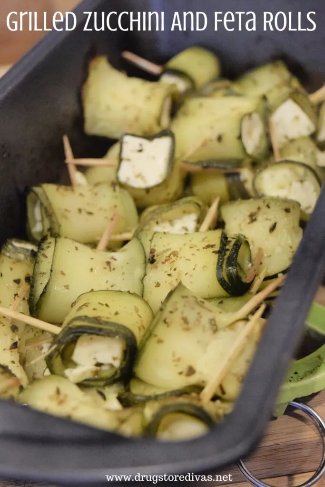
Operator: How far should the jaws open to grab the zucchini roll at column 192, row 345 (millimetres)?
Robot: 43
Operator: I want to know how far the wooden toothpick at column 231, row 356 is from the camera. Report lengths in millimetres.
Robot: 255
